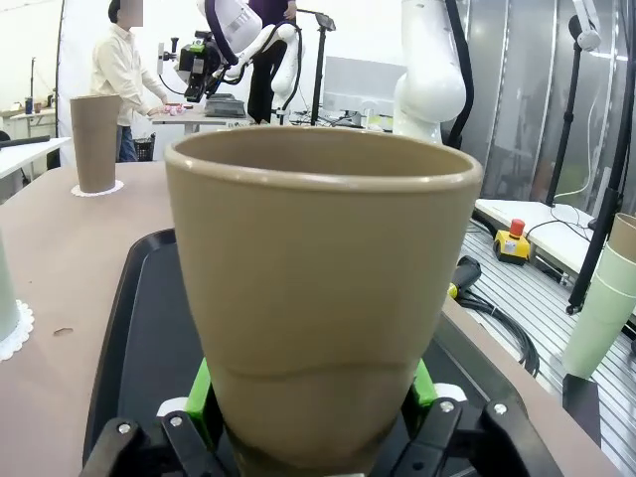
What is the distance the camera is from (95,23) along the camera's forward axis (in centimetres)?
213.9

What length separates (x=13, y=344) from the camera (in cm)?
20.2

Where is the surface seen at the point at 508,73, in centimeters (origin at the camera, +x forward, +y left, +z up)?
(254.5, -169.4, 149.3)

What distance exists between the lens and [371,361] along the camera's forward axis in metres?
0.079

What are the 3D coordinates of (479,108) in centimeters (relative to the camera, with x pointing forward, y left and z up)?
(292.0, -154.4, 126.5)

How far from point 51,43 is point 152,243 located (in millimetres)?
3821

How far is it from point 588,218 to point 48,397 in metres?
1.463

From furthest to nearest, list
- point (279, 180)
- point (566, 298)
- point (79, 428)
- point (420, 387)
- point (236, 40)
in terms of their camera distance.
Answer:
point (236, 40), point (566, 298), point (79, 428), point (420, 387), point (279, 180)

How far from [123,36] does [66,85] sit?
1.084m

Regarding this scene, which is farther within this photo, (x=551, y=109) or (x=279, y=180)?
(x=551, y=109)

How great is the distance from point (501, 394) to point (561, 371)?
353mm

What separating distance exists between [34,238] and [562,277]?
3.347 feet

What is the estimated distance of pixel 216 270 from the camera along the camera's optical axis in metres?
0.070

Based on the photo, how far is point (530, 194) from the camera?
2557 mm

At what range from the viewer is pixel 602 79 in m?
1.665

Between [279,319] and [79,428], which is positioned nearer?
[279,319]

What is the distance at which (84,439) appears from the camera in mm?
142

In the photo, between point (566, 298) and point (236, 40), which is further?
point (236, 40)

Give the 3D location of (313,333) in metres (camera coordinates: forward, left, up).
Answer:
(0.072, 0.000, -0.018)

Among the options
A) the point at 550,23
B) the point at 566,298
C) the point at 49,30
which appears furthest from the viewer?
the point at 49,30

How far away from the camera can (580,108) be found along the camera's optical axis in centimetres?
189.8

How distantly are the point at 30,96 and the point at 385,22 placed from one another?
3.591 metres

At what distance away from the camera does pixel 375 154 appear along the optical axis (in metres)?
0.117
